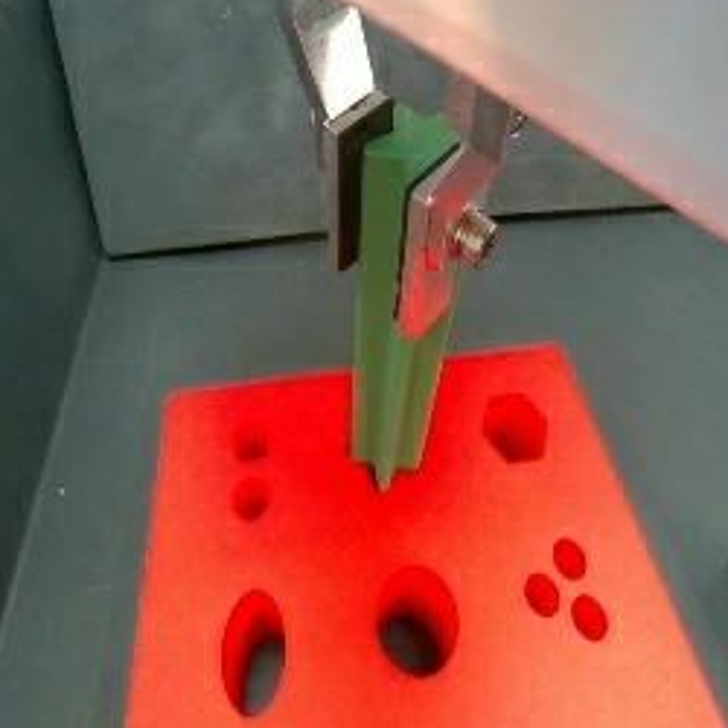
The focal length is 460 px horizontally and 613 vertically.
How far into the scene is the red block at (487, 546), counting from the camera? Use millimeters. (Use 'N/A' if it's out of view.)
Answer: ~211 mm
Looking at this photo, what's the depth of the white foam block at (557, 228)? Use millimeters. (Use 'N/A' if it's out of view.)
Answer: N/A
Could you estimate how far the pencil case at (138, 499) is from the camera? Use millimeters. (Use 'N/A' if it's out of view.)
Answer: N/A
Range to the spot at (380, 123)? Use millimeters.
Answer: ~126 mm
